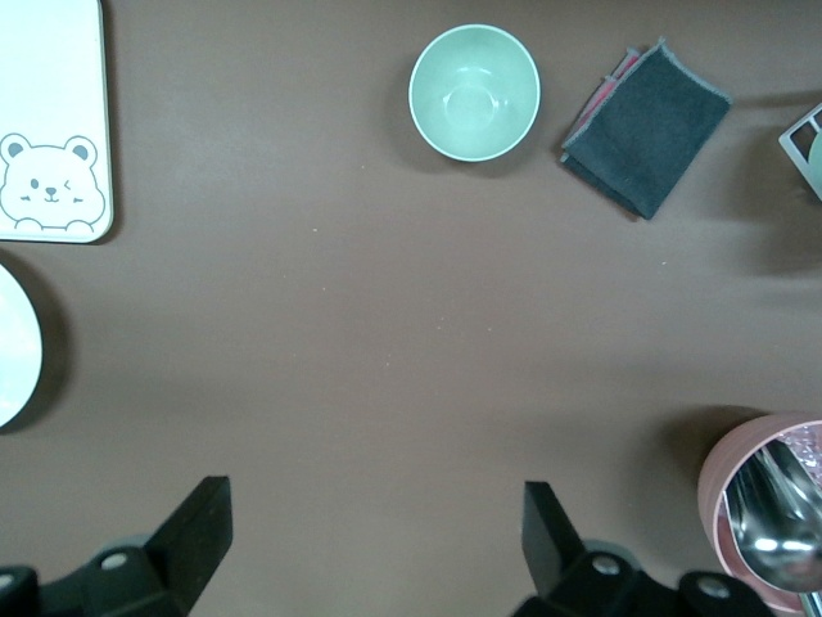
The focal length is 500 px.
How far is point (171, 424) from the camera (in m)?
0.57
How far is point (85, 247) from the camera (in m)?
0.54
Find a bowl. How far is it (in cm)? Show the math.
Location: (475, 77)
Opposite edges: (474, 25), (474, 161)
Span in pixels = 161 - 25 = 136 px
True span ≈ 11.9 cm
Depth = focal length × true span / span in pixels = 500 × 11.9 / 136 = 43.8 cm
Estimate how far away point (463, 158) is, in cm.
47.0
